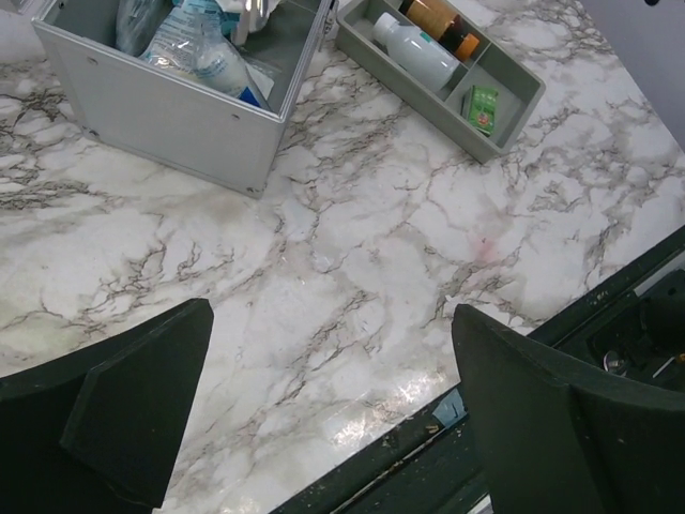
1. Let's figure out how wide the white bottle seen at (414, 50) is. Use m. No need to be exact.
0.04
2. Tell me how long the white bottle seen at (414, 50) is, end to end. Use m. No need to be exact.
0.10
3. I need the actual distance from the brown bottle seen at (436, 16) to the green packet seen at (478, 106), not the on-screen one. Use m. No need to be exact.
0.11
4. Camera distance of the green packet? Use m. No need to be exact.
0.48
